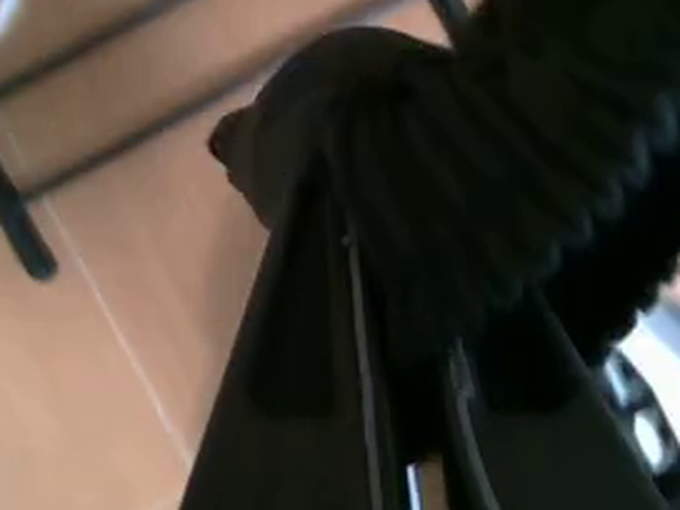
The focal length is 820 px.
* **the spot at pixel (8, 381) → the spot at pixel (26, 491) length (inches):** 6.6
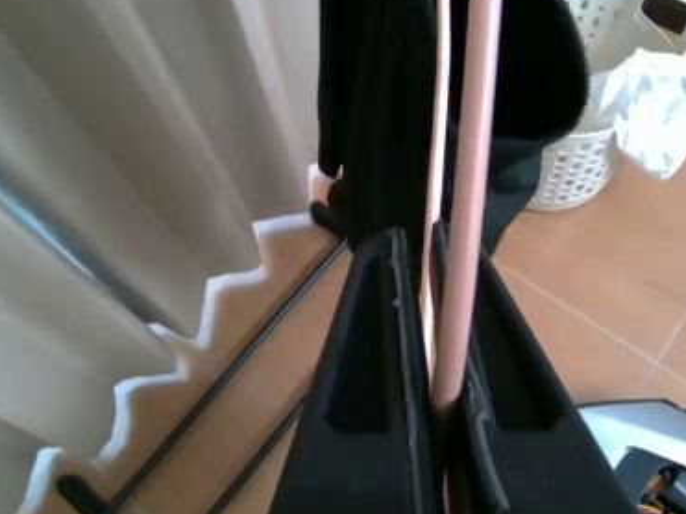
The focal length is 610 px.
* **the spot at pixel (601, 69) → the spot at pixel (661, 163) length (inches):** 12.5
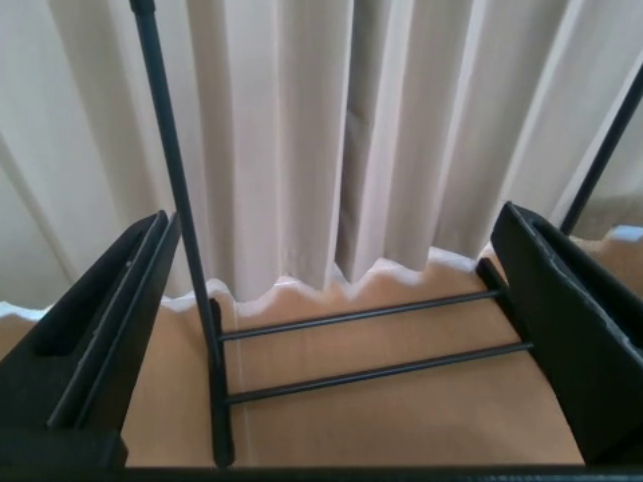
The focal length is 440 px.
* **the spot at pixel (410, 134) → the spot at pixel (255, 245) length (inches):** 17.2
